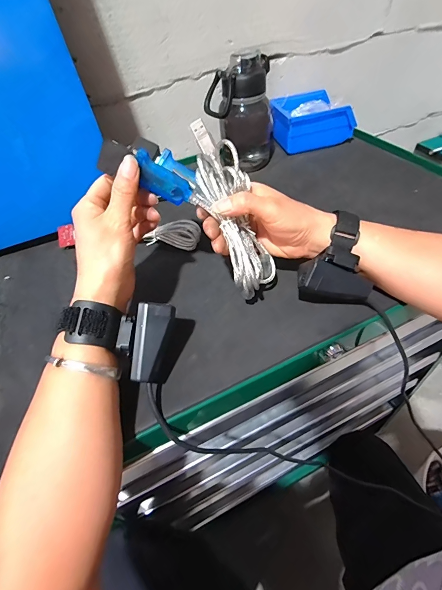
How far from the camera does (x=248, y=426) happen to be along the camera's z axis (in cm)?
41.9

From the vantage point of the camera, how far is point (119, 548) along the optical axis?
36.2cm

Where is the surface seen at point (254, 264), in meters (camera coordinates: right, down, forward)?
(0.036, -0.033, 0.333)

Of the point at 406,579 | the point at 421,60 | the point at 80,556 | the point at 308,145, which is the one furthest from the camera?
the point at 421,60

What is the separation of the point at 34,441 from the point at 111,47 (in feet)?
1.763

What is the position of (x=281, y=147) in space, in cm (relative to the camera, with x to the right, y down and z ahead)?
(12.2, -29.9, 62.7)

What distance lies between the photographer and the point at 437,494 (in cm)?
79.8

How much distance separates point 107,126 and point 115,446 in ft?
1.661

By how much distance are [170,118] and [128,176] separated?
35.6cm

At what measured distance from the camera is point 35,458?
0.209 metres

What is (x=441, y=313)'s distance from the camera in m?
0.314

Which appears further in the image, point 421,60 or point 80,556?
point 421,60

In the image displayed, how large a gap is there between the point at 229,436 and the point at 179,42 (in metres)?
0.608

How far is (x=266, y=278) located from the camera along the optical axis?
349mm

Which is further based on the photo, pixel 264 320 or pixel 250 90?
pixel 250 90

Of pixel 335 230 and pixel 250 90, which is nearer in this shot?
pixel 335 230

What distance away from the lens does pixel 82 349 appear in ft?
0.792

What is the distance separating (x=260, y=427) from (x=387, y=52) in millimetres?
1564

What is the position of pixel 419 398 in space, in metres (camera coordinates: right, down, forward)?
(0.731, 0.380, 1.145)

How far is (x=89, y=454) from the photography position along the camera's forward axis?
218 mm

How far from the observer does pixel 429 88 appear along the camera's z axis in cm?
129.0

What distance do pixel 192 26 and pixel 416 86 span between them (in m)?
1.280

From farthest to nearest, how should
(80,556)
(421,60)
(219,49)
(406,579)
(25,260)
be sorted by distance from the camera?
1. (421,60)
2. (219,49)
3. (25,260)
4. (406,579)
5. (80,556)
